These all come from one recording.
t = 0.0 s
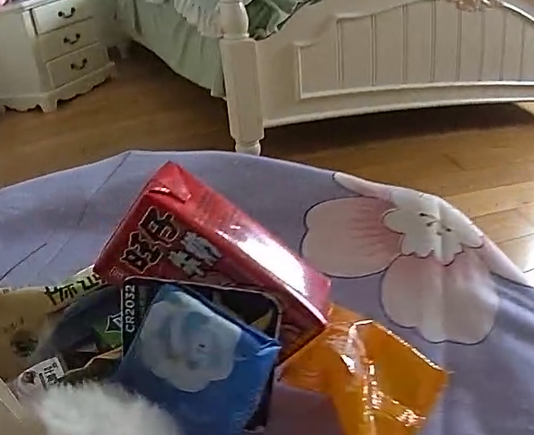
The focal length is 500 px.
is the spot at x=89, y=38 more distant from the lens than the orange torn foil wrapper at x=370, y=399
yep
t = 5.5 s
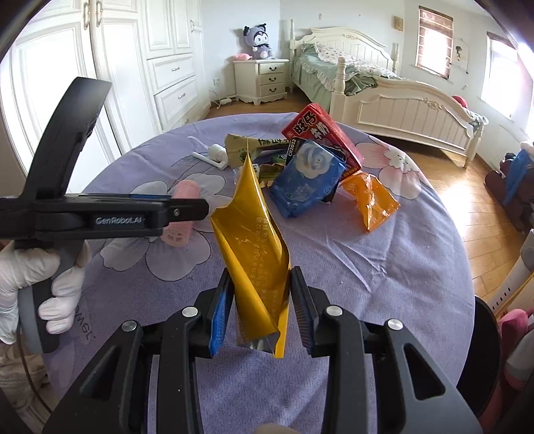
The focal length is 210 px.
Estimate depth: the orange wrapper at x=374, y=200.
0.19 metres
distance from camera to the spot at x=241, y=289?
0.09 metres
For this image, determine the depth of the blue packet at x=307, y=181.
0.19 metres
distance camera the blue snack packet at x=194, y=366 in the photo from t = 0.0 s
0.17 metres
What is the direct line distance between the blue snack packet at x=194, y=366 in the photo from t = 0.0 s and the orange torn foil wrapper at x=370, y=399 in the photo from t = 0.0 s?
0.07 metres
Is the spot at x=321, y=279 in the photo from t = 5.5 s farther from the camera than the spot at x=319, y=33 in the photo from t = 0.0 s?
nope
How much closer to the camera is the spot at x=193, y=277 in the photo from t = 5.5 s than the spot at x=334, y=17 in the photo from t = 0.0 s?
1.28 metres
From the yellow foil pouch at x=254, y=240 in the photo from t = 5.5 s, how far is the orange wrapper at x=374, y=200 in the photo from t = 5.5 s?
0.15 metres
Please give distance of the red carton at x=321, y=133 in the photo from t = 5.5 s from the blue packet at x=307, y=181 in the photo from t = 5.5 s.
0.05 metres
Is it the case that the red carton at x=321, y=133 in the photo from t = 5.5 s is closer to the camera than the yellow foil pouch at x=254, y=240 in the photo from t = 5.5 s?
nope
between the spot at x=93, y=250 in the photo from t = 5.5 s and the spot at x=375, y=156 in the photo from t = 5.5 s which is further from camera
the spot at x=375, y=156 in the photo from t = 5.5 s
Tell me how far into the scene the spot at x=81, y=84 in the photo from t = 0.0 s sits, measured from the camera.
2.46 metres
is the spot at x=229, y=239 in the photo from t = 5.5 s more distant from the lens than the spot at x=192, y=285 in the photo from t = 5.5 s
nope
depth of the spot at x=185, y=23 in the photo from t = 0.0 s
1.75 metres
